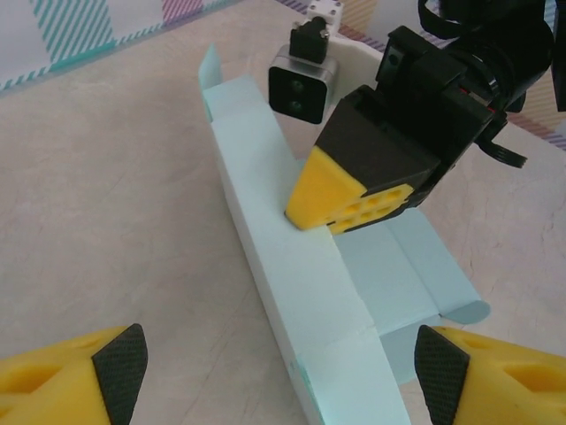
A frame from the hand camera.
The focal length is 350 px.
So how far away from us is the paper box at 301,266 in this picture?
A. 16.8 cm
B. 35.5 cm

A

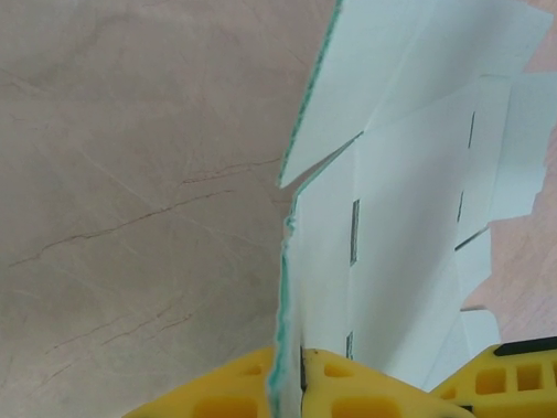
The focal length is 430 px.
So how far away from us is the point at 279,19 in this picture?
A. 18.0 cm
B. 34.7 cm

A

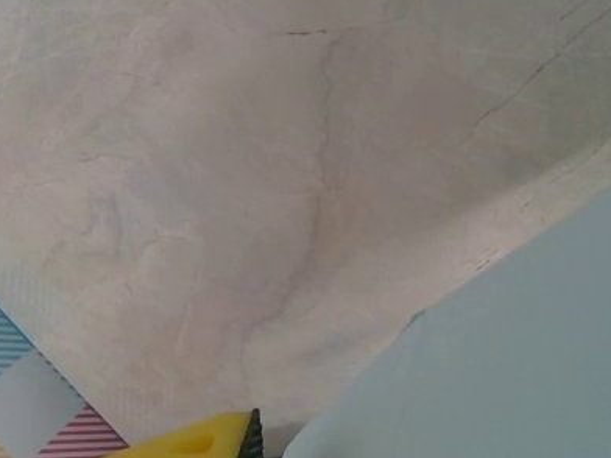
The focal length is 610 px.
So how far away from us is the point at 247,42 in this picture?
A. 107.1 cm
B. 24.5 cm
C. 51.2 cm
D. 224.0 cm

B

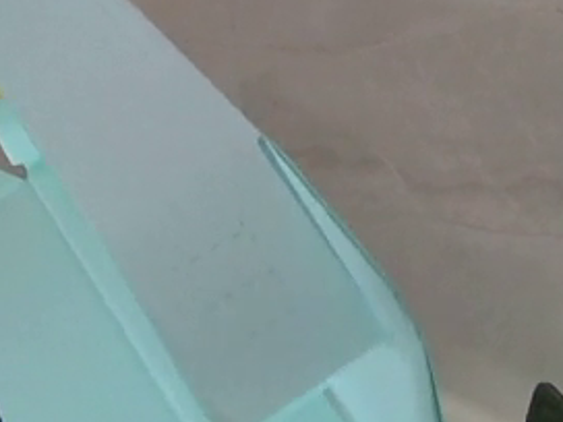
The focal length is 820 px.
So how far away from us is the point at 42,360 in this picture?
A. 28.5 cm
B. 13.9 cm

A

